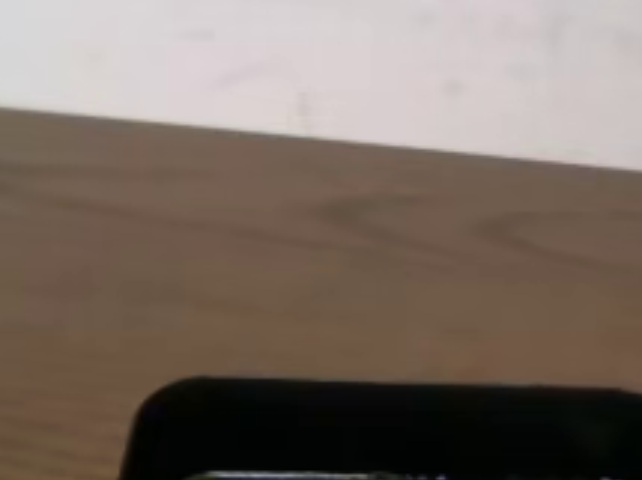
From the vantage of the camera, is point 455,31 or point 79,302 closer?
point 79,302

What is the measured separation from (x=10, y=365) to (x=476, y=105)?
32.6cm

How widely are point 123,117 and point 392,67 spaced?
17.4 cm

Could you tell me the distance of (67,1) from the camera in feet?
1.971

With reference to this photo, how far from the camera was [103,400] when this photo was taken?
1.261 feet

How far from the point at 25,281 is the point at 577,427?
262 mm

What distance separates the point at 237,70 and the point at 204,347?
0.793ft

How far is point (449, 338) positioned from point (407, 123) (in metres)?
0.214

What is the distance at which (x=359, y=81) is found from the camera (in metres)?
0.602

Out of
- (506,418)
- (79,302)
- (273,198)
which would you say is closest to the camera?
(506,418)

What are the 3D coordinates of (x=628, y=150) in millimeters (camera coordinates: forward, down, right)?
(603, -57, 195)

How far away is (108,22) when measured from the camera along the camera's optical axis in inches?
23.77

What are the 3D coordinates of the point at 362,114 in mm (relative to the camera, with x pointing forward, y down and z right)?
(614, -78, 28)

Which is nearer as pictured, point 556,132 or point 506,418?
point 506,418

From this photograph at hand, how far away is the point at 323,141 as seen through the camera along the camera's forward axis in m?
0.625

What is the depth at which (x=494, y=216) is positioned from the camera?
1.782 feet

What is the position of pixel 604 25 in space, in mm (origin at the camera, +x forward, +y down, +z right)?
(564, -126, 167)

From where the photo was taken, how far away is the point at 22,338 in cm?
41.9

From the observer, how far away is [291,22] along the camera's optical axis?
0.589m

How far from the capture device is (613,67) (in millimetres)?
577

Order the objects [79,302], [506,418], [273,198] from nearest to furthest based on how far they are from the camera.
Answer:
[506,418] → [79,302] → [273,198]

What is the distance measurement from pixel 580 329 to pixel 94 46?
1.136 feet
